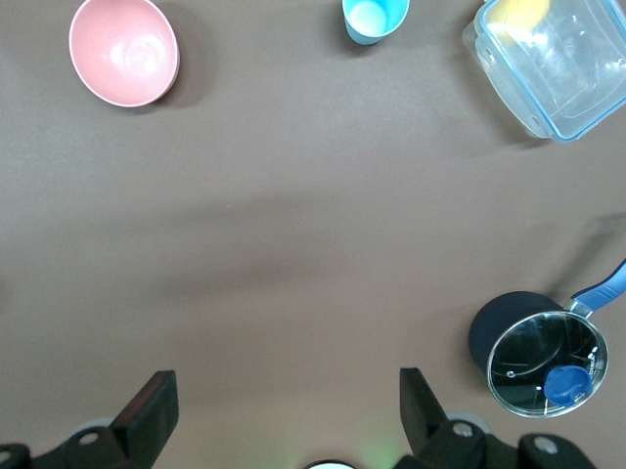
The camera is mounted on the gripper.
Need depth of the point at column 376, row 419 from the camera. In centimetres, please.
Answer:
~65.6cm
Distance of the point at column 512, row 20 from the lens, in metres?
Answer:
~0.478m
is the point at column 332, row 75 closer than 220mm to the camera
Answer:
no
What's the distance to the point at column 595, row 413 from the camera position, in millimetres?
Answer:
~649mm
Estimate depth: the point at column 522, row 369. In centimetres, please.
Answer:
~55.6cm
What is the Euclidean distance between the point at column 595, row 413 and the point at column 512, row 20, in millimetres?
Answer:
~651mm
